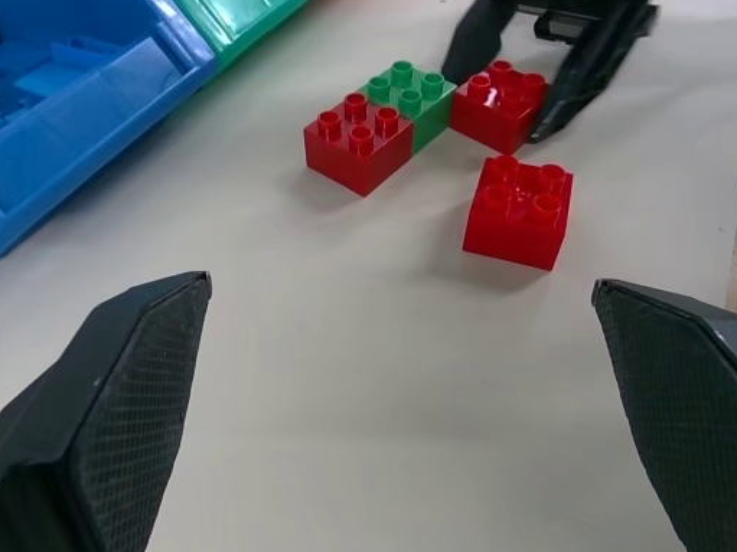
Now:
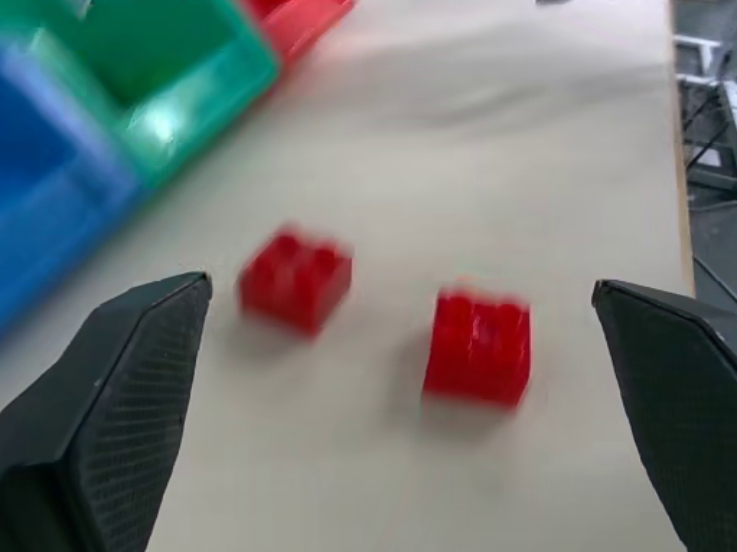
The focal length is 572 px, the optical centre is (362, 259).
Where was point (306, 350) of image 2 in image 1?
[359, 205]
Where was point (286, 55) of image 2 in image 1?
out of view
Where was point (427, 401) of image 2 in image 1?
[465, 257]
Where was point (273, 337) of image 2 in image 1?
[330, 197]
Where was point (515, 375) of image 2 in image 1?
[548, 229]
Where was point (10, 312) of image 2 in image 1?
[106, 153]
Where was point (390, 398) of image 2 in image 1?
[432, 251]
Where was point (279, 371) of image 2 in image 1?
[333, 224]
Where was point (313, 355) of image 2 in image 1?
[365, 213]
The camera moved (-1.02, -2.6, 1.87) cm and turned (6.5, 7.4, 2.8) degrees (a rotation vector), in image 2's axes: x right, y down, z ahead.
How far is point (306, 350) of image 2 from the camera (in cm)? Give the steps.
Same point in image 1: (359, 205)
Lens distortion: small
Corrected for the turn = (359, 205) rotated by (-6.5, -7.4, -2.8) degrees = (284, 272)
Shift in y = 272 − 350 = -78 px
Pixels from centre = 272 − 259 = 13 px
Depth = (focal length × move down − pixels from centre × move ahead) ÷ shift = (572 × (-2.6) − 13 × 1.87) ÷ (-78) = (-1487.2 − 24.31) ÷ (-78) = -1511.51 ÷ (-78) = 19.4 cm
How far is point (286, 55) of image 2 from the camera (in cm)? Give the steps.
Same point in image 1: out of view, so can't triangulate
Depth by eye ≈ 30.3 cm
